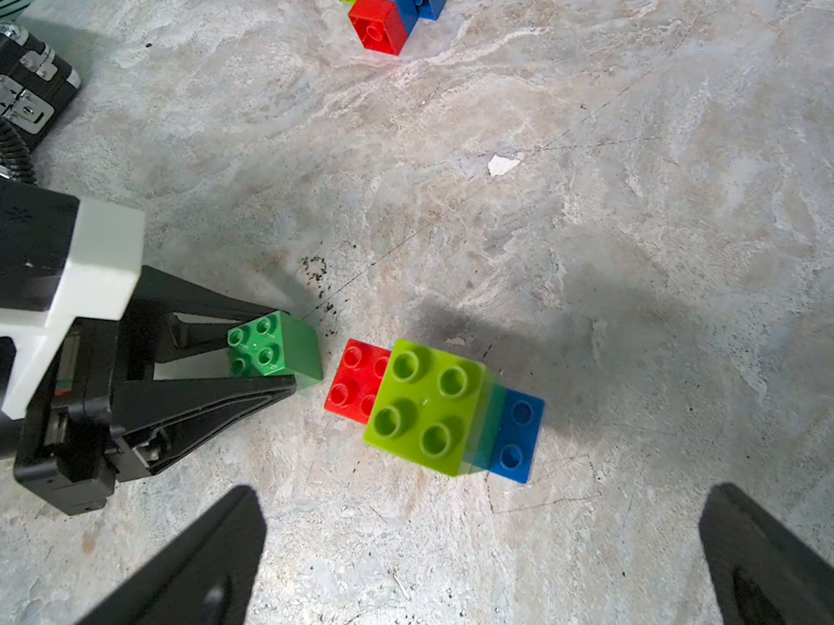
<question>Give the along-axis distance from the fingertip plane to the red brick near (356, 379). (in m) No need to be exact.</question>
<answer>Looks like 0.10 metres.</answer>
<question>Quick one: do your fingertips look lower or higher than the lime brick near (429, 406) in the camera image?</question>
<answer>In the camera image, the fingertips appear lower than the lime brick near (429, 406).</answer>
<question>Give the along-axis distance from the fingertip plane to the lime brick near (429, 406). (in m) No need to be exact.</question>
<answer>Looks like 0.04 metres.</answer>
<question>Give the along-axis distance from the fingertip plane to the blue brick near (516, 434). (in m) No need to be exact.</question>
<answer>Looks like 0.07 metres.</answer>
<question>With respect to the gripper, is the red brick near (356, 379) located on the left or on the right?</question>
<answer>My answer: left.</answer>
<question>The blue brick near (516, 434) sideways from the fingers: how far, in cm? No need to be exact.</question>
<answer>I'd say 2 centimetres right.</answer>
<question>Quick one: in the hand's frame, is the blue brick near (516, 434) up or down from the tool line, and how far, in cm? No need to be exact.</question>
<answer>Shift 6 centimetres down.</answer>
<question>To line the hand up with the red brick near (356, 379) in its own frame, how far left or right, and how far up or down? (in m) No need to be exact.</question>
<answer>Go 0.05 metres left and 0.05 metres down.</answer>
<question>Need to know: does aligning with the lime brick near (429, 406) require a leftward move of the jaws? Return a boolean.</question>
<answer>True</answer>
